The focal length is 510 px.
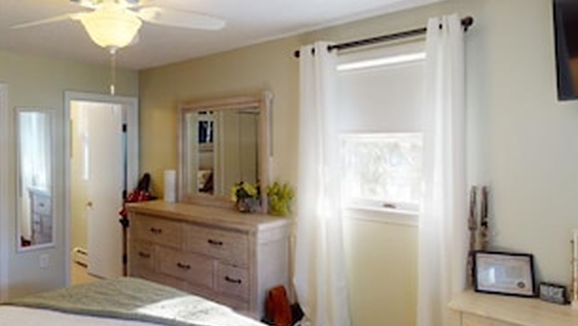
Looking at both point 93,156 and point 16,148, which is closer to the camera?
point 16,148

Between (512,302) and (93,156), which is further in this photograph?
(93,156)

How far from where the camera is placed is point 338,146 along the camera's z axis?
3.50 m

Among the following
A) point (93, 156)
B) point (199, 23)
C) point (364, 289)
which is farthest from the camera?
point (93, 156)

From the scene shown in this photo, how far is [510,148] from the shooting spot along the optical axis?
2876 mm

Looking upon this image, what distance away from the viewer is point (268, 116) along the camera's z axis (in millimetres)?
3883

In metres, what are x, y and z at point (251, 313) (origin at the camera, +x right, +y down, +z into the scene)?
(-0.28, 1.03, 3.40)

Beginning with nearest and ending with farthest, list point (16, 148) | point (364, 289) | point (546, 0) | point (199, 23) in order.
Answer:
point (199, 23)
point (546, 0)
point (364, 289)
point (16, 148)

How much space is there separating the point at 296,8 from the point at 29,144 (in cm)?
257

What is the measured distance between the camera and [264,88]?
3.93 m

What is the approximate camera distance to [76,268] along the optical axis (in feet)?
19.3

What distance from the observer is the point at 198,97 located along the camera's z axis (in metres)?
4.41

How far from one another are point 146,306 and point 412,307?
5.80 feet

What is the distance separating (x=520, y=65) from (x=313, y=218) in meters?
1.50

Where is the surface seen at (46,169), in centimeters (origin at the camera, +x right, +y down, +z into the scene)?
(-214, 6, 423)

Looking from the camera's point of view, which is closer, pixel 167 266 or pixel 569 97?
pixel 569 97

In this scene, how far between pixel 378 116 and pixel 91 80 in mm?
2689

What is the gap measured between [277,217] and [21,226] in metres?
2.23

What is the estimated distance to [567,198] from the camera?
2705 millimetres

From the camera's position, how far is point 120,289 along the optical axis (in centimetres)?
235

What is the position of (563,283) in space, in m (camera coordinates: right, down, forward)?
(1.33, 0.61, 2.69)

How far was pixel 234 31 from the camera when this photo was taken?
3.61 metres

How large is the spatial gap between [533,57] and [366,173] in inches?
45.3
